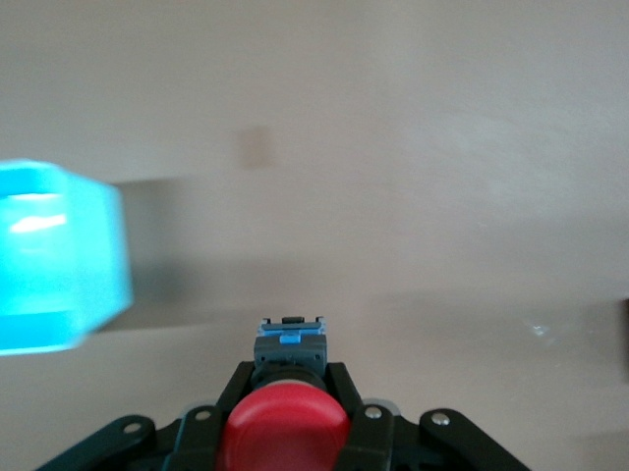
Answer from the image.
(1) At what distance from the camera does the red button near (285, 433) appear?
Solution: 109 millimeters
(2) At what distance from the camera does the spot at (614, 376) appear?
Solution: 277 millimeters
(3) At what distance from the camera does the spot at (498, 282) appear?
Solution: 276 millimeters
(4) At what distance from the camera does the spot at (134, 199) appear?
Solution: 281 millimeters
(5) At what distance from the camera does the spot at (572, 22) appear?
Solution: 262 millimeters
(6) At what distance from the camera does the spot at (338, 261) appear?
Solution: 279 millimeters
